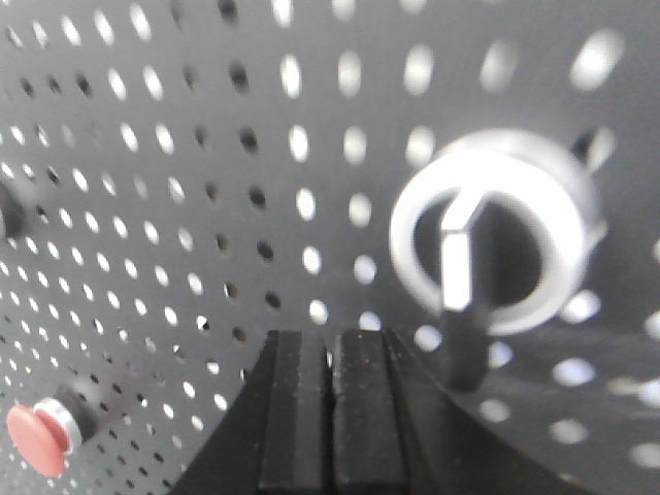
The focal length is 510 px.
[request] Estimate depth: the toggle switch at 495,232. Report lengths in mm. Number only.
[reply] 112
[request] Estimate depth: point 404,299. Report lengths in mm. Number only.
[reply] 141
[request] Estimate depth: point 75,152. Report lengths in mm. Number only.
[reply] 190
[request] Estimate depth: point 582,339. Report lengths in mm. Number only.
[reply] 121
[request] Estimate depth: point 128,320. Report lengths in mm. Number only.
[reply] 210
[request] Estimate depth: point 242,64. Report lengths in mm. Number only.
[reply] 140
